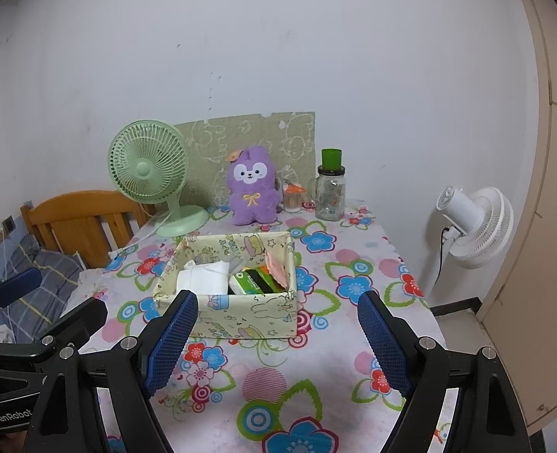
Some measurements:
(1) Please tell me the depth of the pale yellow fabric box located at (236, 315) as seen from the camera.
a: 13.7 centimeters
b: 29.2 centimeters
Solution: b
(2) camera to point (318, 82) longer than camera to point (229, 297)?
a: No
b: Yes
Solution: b
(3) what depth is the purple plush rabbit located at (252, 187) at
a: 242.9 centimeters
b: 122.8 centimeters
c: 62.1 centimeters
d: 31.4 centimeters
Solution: c
